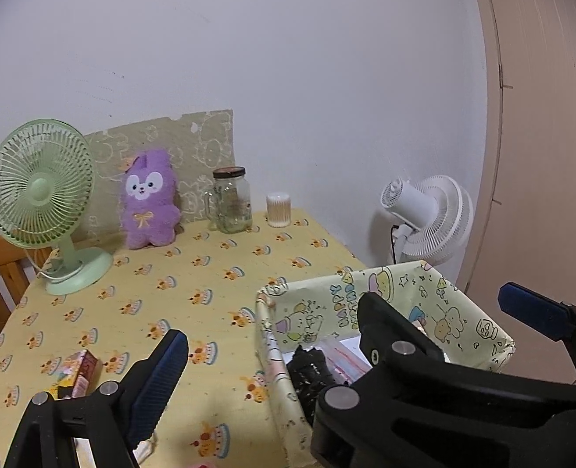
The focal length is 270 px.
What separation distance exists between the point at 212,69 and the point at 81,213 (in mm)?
443

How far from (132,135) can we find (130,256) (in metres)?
0.292

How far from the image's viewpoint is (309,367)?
0.717 ft

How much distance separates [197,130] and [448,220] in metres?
0.692

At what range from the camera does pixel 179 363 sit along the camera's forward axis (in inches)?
3.87

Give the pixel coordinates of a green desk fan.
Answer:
(41, 185)

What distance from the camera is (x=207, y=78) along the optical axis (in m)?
0.560

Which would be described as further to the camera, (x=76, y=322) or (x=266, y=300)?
(x=76, y=322)

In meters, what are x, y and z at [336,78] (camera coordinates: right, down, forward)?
(0.136, -0.439, 0.663)

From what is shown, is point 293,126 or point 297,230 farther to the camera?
point 293,126

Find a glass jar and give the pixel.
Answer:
(230, 201)

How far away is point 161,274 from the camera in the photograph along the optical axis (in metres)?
0.447

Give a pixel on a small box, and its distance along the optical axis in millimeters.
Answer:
[79, 369], 202 millimeters

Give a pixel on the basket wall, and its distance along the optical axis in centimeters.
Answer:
(410, 299), 29.1 centimeters

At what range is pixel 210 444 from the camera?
181mm

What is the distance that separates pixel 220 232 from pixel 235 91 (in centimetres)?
35.4

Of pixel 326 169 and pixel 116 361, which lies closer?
pixel 116 361

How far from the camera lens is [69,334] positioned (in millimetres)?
288

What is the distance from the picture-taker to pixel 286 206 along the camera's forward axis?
626mm

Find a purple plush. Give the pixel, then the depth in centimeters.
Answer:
(149, 205), 52.5 centimeters

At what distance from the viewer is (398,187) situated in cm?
68.9

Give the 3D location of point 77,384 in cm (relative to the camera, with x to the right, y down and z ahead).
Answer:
(-22.4, 15.3, 18.7)

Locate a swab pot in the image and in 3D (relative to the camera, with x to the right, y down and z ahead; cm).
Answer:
(278, 209), at (-2.1, -5.5, 62.0)
